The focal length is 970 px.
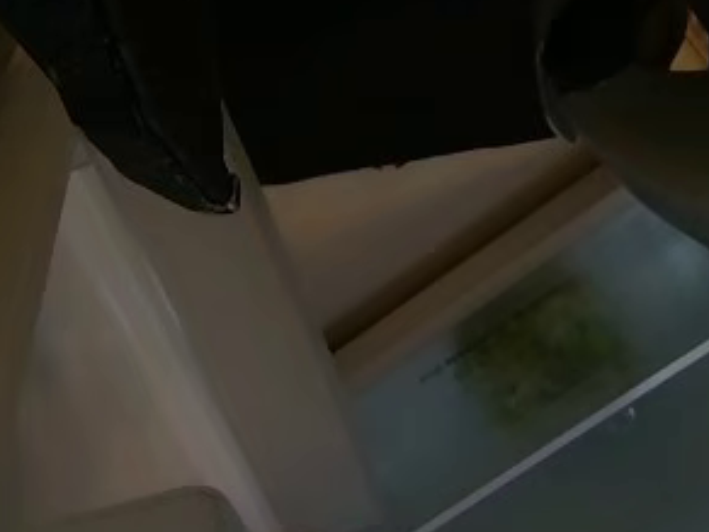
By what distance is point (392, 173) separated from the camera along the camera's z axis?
0.890 m

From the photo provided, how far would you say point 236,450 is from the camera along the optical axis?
27.27 inches

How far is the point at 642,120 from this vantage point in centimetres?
47.2

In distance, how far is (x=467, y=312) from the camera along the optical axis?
88.7 centimetres

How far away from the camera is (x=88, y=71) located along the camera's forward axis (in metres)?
0.086

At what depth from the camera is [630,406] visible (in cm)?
73.3

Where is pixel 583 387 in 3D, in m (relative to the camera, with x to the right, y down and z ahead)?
(0.192, 0.101, 0.780)

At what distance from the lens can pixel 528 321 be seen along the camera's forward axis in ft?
2.808

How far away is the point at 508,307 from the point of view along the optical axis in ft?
2.864

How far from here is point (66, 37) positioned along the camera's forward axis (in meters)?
0.083
